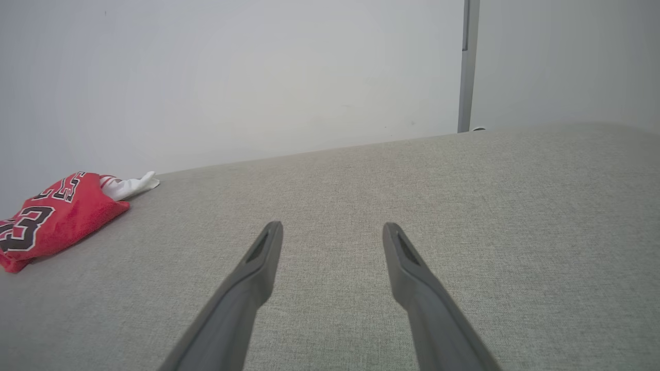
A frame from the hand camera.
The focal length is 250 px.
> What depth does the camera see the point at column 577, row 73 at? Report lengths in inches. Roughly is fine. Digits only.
21
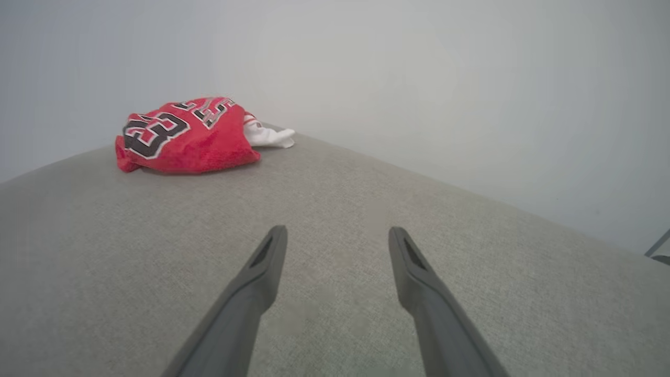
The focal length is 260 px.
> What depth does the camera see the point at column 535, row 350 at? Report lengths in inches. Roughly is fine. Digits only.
7
